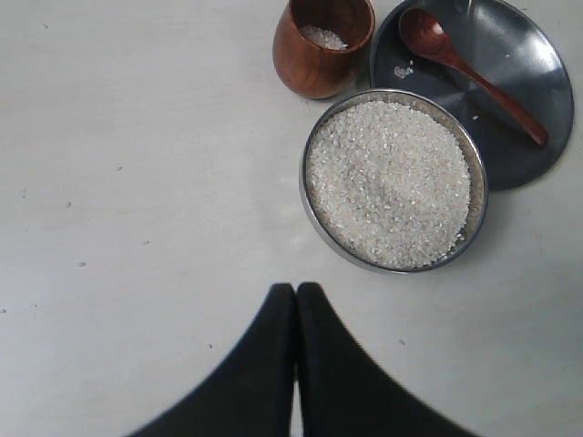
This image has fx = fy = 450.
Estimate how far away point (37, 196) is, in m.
0.33
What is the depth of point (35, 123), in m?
0.35
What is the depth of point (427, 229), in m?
0.32
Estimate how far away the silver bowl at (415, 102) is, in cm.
33.6
